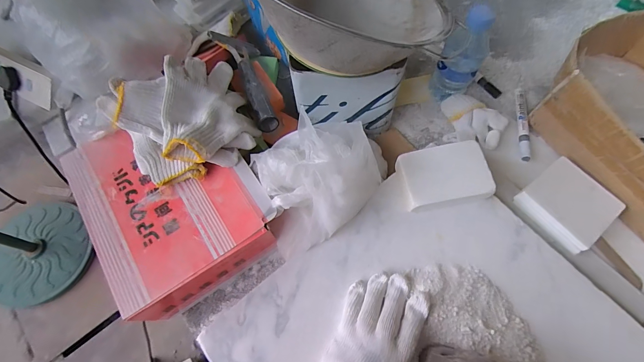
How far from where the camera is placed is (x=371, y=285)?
406mm

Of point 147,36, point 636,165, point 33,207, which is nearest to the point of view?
point 636,165

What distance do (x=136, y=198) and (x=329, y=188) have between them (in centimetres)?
24.9

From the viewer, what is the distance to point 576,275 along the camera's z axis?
1.362 ft

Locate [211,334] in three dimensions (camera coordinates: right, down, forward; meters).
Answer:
(-0.137, 0.190, 0.402)

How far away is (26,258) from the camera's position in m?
1.192

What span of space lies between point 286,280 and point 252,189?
0.127 metres

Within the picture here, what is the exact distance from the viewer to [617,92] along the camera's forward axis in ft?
1.475

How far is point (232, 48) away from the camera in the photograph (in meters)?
0.531

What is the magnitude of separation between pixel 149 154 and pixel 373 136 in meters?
0.332

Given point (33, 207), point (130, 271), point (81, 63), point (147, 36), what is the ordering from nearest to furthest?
1. point (130, 271)
2. point (81, 63)
3. point (147, 36)
4. point (33, 207)

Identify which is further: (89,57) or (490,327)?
(89,57)

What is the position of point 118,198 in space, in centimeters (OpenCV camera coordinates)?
(-26.0, 2.2, 41.2)

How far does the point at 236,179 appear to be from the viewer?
1.352 ft

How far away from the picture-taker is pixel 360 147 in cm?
36.6

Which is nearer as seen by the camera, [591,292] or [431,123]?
[591,292]

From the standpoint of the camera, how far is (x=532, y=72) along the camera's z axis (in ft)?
1.919

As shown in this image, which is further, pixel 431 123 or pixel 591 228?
pixel 431 123

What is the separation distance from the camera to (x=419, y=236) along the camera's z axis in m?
0.438

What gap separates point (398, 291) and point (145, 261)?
0.302 metres

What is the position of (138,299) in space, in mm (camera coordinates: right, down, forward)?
(-205, 133, 361)

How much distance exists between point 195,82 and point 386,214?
12.28 inches

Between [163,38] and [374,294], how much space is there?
0.537 m
